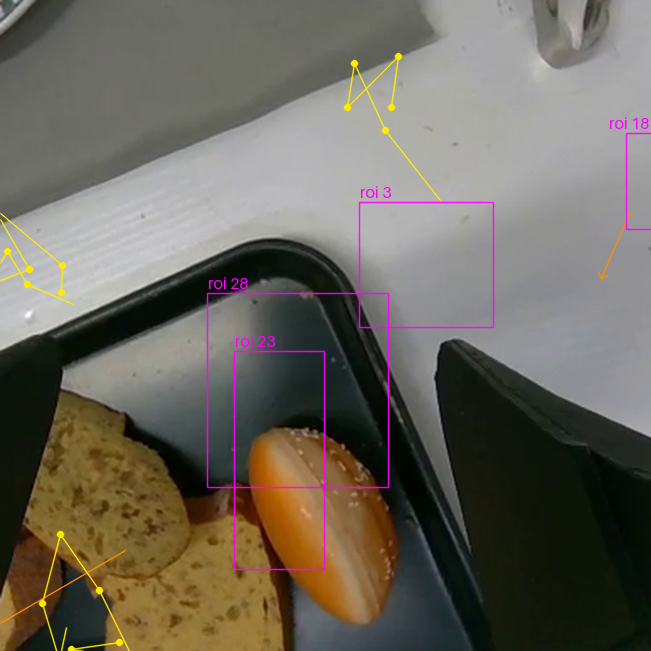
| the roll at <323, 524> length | 8.0 cm. |
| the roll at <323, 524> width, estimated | 4.8 cm. |
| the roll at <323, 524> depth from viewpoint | 24.9 cm. |
